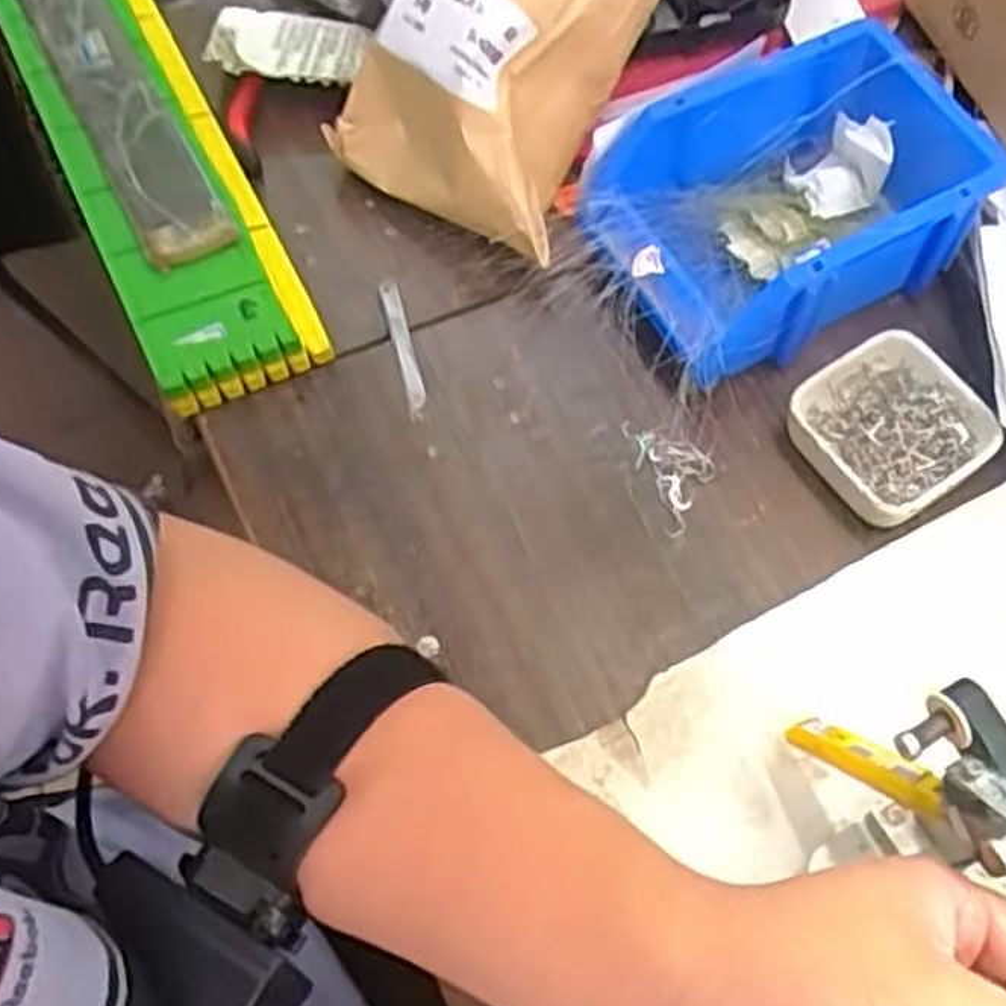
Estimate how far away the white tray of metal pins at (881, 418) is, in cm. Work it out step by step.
Opposite edges: (834, 361), (947, 496)
Real span ≈ 8.5 cm
Span in the image = sqrt((947 - 834)^2 + (496 - 361)^2) = 176 px
Focal length ≈ 1050 px
Distance = focal length * real span / span in the image = 1050 * 8.5 / 176 = 50.7 cm
